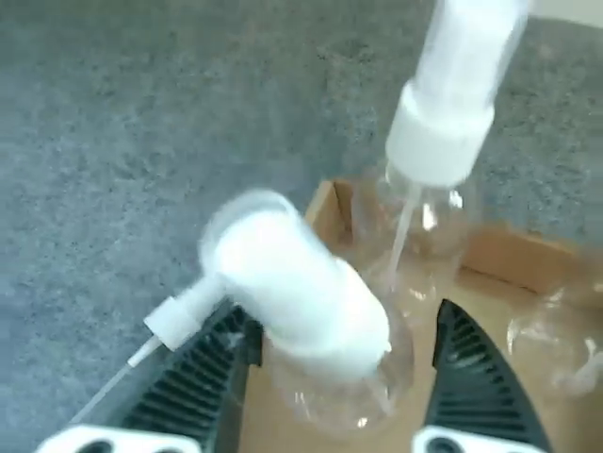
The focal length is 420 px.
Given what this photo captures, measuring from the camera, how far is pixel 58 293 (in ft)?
0.758

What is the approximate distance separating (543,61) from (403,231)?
20.5 centimetres

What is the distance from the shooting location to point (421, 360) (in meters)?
0.194

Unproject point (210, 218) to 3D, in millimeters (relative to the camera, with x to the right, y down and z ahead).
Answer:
(-58, -5, 242)

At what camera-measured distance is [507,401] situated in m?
0.086

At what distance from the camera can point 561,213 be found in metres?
0.221

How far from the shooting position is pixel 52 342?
218mm

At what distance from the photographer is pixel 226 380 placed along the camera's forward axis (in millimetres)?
89

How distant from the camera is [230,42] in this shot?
1.007 feet

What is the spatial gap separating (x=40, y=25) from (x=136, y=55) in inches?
4.08

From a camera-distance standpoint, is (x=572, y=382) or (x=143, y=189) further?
(x=143, y=189)

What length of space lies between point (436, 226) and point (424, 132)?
0.126 ft

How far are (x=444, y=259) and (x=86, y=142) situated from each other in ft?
0.802

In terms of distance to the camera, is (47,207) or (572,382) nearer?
(572,382)

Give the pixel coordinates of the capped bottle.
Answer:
(325,378)

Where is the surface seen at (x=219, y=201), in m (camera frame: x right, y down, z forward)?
(-0.054, -0.015, 0.247)

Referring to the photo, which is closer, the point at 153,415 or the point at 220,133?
the point at 153,415

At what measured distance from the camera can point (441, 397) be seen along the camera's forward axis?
87mm
